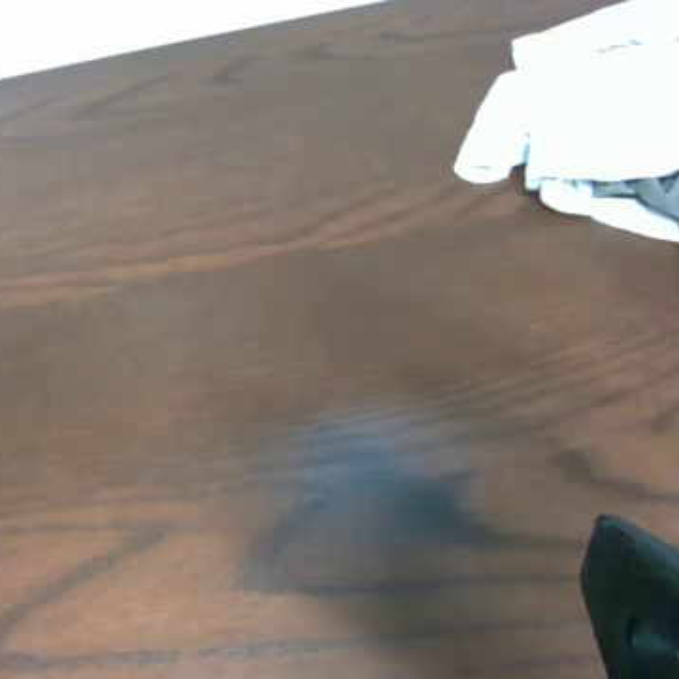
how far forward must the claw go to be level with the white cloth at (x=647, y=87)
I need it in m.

0.356 m

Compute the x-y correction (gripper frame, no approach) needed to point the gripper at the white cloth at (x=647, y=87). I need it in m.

right 0.235 m; up 0.055 m

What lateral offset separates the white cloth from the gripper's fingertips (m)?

right 0.235 m

